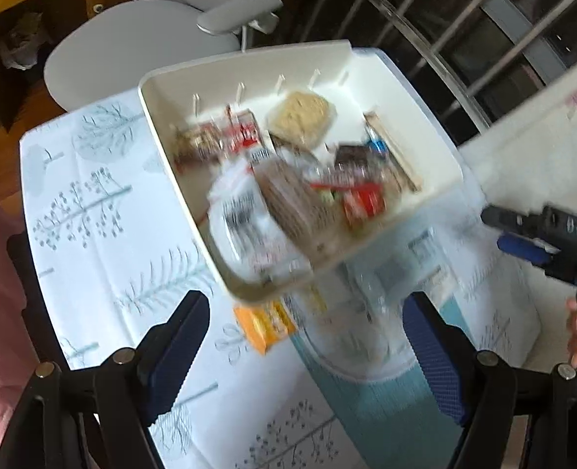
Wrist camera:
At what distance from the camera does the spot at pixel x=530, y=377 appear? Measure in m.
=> 0.060 metres
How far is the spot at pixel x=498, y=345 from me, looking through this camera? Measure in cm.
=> 38.5 centimetres
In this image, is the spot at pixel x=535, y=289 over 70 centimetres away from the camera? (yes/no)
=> no
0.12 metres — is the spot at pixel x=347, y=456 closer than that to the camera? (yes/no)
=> no
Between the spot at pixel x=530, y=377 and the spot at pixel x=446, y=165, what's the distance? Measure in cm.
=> 33.9 centimetres
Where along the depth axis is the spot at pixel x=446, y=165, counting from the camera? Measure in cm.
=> 34.4 centimetres
